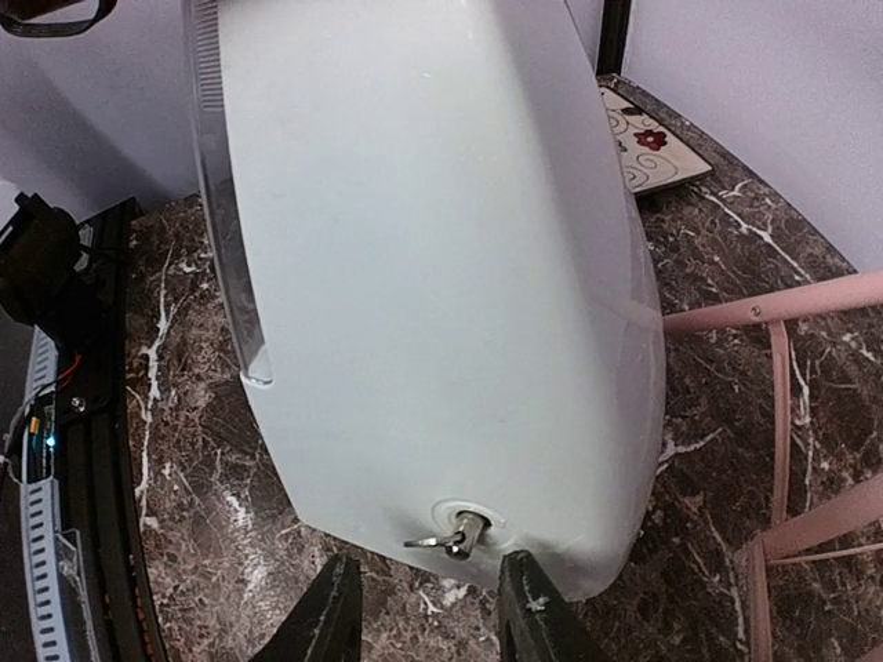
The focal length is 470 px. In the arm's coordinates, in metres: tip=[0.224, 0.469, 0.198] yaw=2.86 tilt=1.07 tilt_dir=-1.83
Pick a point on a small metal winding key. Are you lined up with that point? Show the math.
Small metal winding key: pixel (462, 530)
Spot straight below the gripper: (448, 608)
Error right in the image ≈ 0.008 m
Error up in the image ≈ 0.009 m
Image right, in the arm's axes = (cos(yaw), sin(yaw)) = (cos(2.86), sin(2.86)) = (-0.961, 0.278)
Image up, in the arm's axes = (-sin(yaw), cos(yaw)) = (-0.278, -0.961)
Move = error right × image right + error up × image up = 0.008 × (-0.961, 0.278) + 0.009 × (-0.278, -0.961) = (-0.010, -0.006) m
Target = tip + move = (0.224, 0.469) + (-0.010, -0.006) = (0.214, 0.463) m
Distance to move = √((-0.010)² + (-0.006)²) = 0.012 m
Lined up (within 0.02 m)? 0.012 < 0.02, so yes
